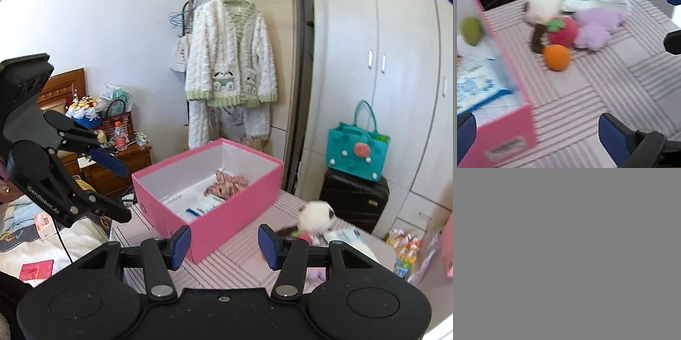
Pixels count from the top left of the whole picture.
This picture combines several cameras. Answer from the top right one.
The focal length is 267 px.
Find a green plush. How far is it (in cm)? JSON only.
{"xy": [472, 30], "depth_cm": 48.1}
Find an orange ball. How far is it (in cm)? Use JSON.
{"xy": [556, 57], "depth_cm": 41.6}
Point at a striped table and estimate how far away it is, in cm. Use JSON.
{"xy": [622, 93], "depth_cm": 39.0}
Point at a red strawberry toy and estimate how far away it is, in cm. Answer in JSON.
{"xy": [564, 32], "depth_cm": 43.3}
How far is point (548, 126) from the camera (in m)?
0.37
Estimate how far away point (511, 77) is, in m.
0.41
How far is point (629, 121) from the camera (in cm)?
35.5
